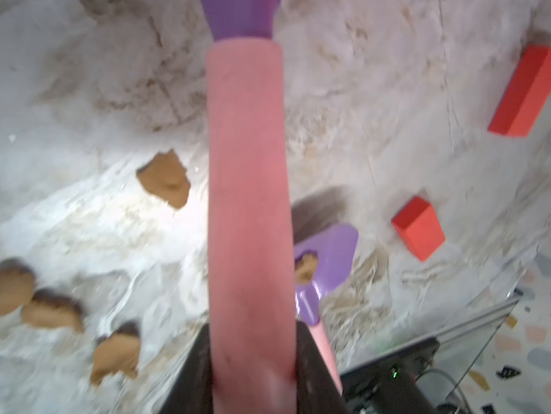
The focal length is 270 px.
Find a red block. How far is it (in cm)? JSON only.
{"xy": [543, 60], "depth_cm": 18.9}
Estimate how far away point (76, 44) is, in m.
0.10
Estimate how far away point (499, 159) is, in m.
0.25
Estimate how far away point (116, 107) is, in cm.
11.6
